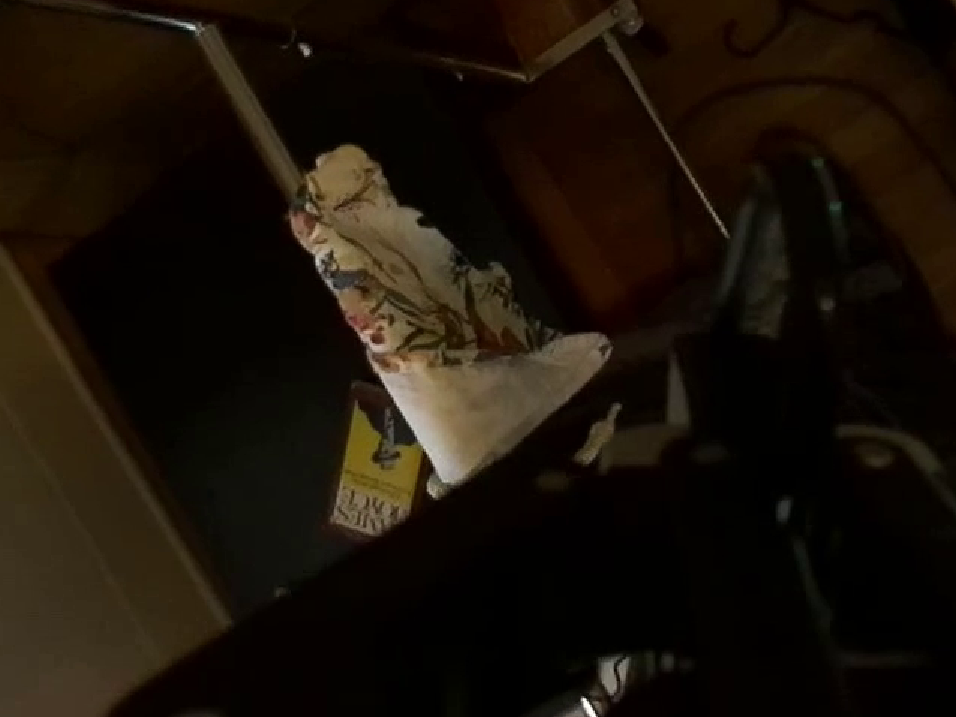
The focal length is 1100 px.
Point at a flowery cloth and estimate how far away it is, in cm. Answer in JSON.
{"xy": [481, 370], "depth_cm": 82.4}
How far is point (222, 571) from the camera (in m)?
1.357
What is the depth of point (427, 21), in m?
1.561
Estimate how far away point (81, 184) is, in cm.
150.0
